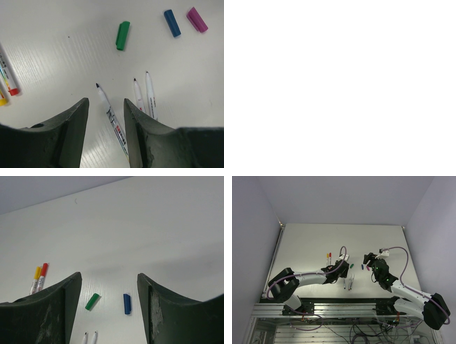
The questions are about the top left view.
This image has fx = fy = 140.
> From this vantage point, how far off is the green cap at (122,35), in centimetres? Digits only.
19.8
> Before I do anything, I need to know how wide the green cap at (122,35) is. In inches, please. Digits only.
0.6
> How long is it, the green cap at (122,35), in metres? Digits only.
0.043
